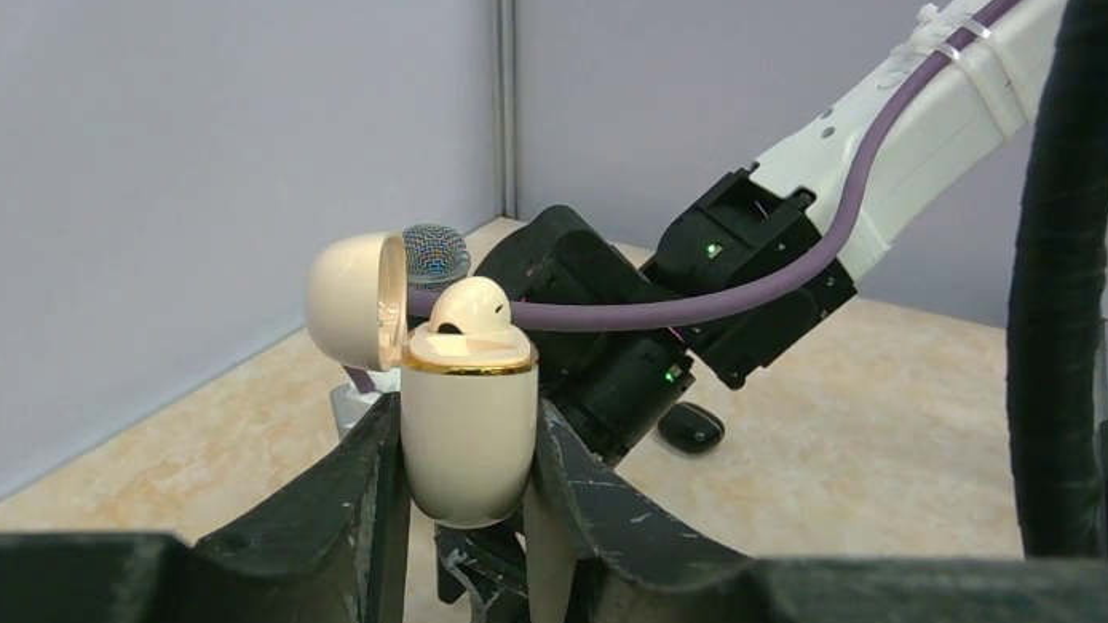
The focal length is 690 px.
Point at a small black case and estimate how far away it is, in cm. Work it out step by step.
Location: (690, 425)
Endpoints: (675, 450), (706, 409)
Span in pixels = √((706 - 675)² + (450 - 409)²) = 51 px
Physical span ≈ 4.5 cm
Distance from the camera = focal length · physical span / span in pixels = 690 · 4.5 / 51 = 60.9 cm
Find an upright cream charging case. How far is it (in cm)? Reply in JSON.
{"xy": [466, 441], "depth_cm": 10.3}
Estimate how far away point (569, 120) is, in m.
1.00
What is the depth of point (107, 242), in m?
0.63
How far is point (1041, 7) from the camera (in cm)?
27.7
